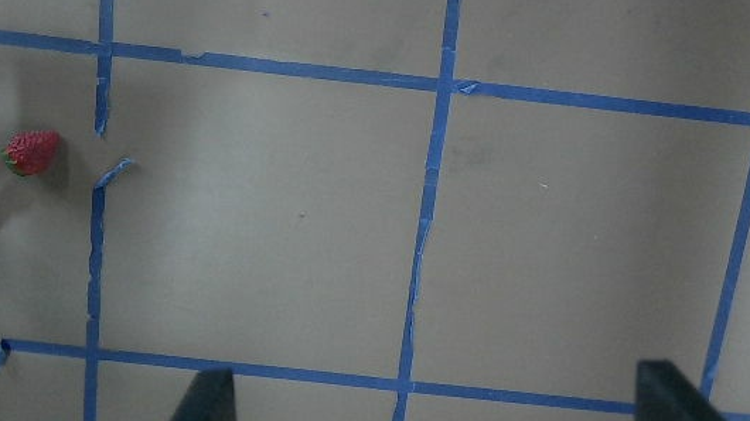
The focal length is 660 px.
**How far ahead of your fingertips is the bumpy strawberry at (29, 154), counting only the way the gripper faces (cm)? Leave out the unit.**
29.6

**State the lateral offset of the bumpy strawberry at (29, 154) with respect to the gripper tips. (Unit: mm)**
260 to the left

